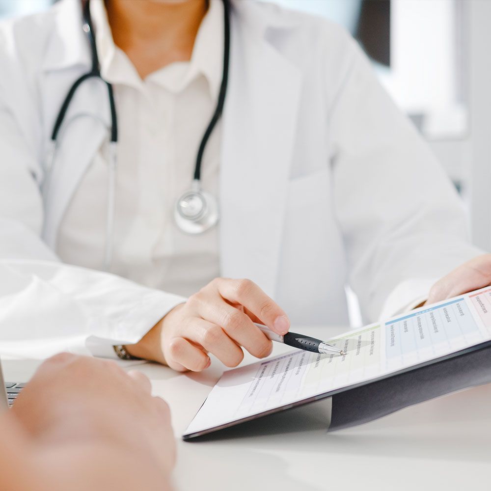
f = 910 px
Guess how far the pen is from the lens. 0.77 m
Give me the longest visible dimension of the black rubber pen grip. 0.03 m
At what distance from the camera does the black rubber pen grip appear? 0.77 m
